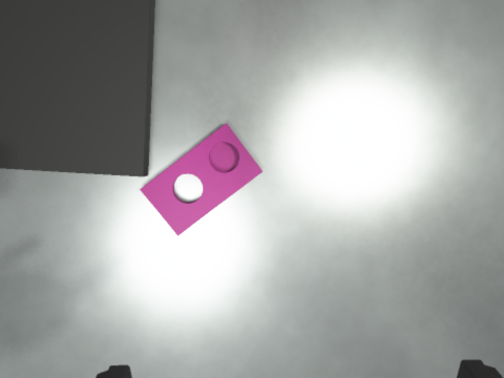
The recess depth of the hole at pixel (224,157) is 0.9 centimeters.
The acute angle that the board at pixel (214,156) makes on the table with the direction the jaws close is 36 deg.
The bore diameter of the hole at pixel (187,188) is 2.9 centimeters.
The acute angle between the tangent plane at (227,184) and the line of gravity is 90 deg.
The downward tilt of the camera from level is 83 deg.
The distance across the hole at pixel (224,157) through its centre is 2.9 centimeters.
